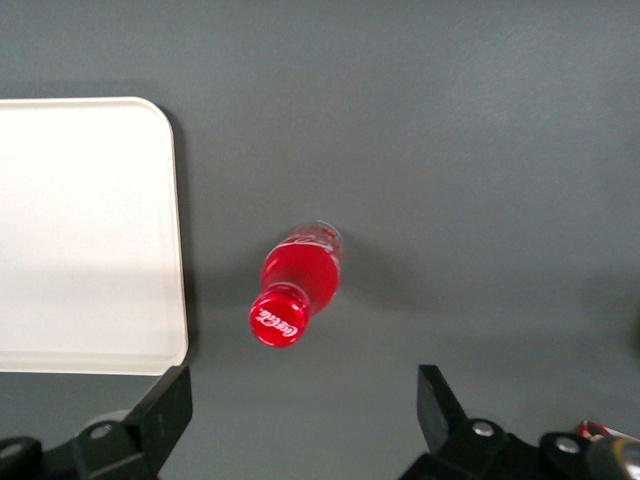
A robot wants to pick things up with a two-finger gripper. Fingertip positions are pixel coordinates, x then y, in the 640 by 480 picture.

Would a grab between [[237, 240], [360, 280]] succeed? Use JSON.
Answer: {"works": false, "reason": "slips"}

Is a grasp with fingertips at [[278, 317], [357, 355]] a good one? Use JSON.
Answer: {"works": false, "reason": "finger_hits_object"}

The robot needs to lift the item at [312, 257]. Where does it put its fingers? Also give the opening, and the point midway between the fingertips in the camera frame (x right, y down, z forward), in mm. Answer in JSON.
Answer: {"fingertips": [[246, 280], [327, 317]], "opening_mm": 50, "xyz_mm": [-21, 33, 217]}

